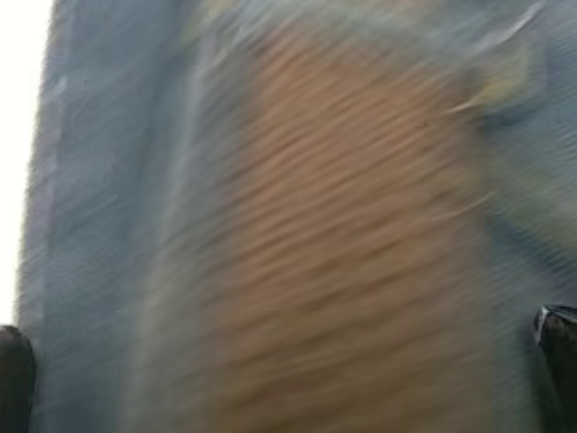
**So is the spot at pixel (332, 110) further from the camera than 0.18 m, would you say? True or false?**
False

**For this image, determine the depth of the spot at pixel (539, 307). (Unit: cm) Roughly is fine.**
It's about 10 cm away.

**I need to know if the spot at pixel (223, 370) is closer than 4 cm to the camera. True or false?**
False

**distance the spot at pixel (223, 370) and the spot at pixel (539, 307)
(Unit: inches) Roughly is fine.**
Looks like 2 in.

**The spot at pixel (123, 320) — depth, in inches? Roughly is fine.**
Roughly 4 in.

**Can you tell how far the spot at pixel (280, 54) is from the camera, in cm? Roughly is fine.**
About 11 cm.

